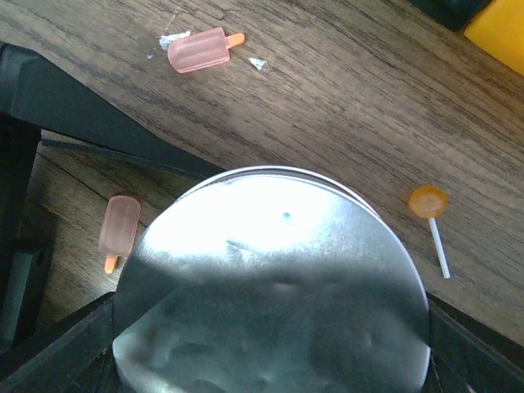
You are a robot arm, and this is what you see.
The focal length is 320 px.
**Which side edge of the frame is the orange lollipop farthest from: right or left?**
left

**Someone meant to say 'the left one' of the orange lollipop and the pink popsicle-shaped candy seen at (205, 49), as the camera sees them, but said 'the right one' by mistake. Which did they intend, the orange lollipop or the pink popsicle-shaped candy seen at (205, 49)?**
the pink popsicle-shaped candy

